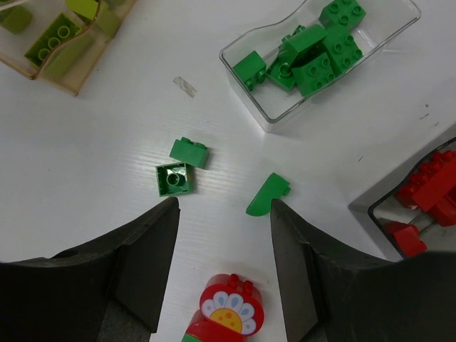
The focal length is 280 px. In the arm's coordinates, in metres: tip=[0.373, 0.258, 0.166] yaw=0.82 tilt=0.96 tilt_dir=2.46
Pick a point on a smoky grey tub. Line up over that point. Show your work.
Smoky grey tub: pixel (371, 208)
Spot straight below the gripper: (243, 199)
Error right in the image: about 0.109 m
Error up in the image: about -0.006 m
Image right, in the arm's axes = (cos(yaw), sin(yaw)) = (cos(0.82), sin(0.82)) = (0.682, 0.731)
Image up, in the arm's axes = (-sin(yaw), cos(yaw)) = (-0.731, 0.682)
Move = error right * image right + error up * image up = 0.109 * (0.682, 0.731) + (-0.006) * (-0.731, 0.682) = (0.079, 0.076) m
New position = tip + move = (0.373, 0.258) + (0.079, 0.076) = (0.452, 0.334) m
Length of the move = sqrt(0.079^2 + 0.076^2) = 0.110 m
Lined up to begin with (within 0.02 m)? 0.110 >= 0.02, so no
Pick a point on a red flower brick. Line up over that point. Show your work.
Red flower brick: pixel (229, 310)
Spot straight below the gripper: (243, 199)
Error right in the image: about -0.011 m
Error up in the image: about -0.103 m
Image right, in the arm's axes = (cos(yaw), sin(yaw)) = (cos(0.82), sin(0.82)) = (0.682, 0.731)
Image up, in the arm's axes = (-sin(yaw), cos(yaw)) = (-0.731, 0.682)
Move = error right * image right + error up * image up = -0.011 * (0.682, 0.731) + (-0.103) * (-0.731, 0.682) = (0.068, -0.078) m
New position = tip + move = (0.373, 0.258) + (0.068, -0.078) = (0.441, 0.180) m
Length of the move = sqrt(0.068^2 + (-0.078)^2) = 0.103 m
Lined up to begin with (within 0.02 m)? 0.103 >= 0.02, so no
